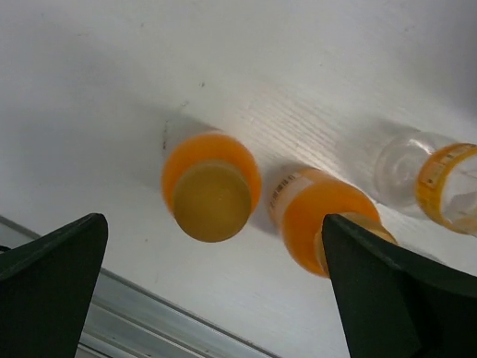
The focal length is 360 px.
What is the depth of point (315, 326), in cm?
31.6
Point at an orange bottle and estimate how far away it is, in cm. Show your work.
Location: (310, 194)
Endpoints: (283, 238), (365, 196)
Size in the image = sqrt((365 - 283)^2 + (238 - 196)^2) = 92 px
Actual size ≈ 5.7 cm
Distance = focal length * actual size / size in the image = 360 * 5.7 / 92 = 22.3 cm
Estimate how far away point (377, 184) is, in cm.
29.4
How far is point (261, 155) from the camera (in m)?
0.287
